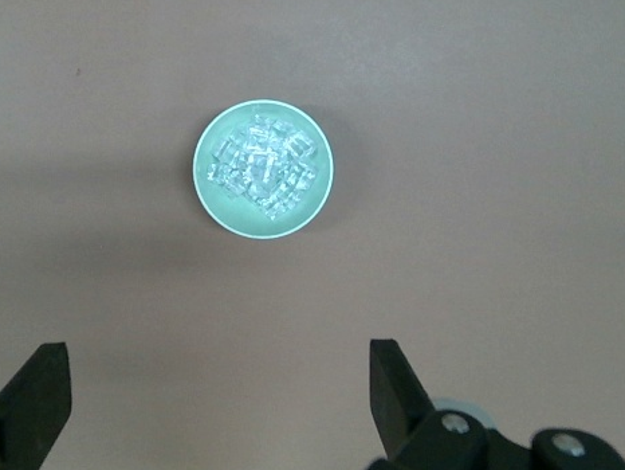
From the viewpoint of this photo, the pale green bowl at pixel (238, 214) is 20.6 inches away.
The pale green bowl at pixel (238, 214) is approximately 5.3 inches in width.
